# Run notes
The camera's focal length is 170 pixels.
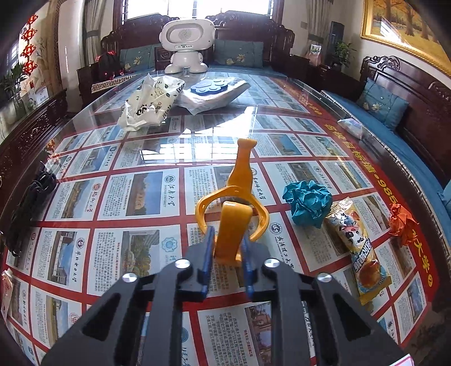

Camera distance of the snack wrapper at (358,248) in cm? Approx. 12.3 centimeters
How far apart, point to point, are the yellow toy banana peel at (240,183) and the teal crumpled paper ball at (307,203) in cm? Approx. 6.8 centimeters
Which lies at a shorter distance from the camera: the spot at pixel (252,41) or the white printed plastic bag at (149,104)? The white printed plastic bag at (149,104)
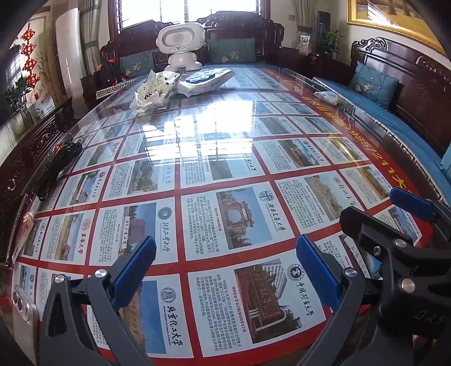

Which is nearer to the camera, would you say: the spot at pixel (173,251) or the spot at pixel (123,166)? The spot at pixel (173,251)
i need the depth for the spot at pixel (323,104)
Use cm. Approx. 39.1 centimeters
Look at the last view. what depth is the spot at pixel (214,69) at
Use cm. Approx. 45.1 centimeters
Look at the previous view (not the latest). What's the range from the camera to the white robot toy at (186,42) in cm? Approx. 55.4 centimeters
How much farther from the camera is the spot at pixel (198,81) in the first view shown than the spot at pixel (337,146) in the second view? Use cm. 31.0 centimeters
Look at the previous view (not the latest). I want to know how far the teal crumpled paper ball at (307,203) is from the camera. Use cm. Approx. 14.4 centimeters
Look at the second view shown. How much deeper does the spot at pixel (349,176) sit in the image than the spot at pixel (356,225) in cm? Approx. 11.5 centimeters
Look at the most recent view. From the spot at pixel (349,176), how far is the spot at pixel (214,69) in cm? Approx. 48.5 centimeters
